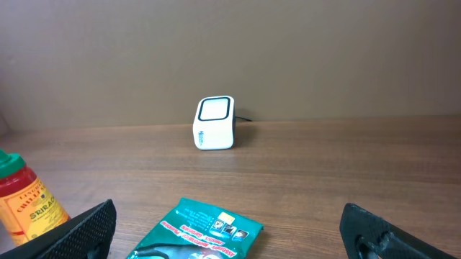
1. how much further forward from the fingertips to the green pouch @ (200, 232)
14.6 cm.
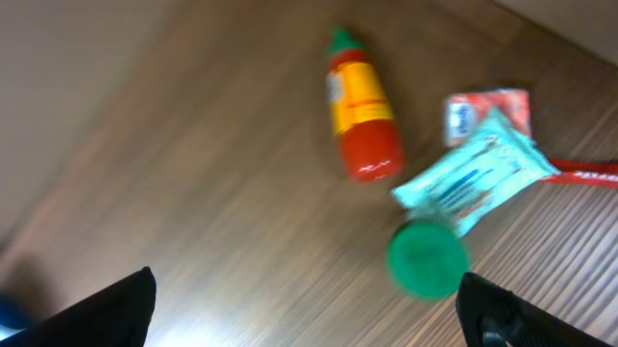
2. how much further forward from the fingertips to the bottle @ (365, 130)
24.9 cm.
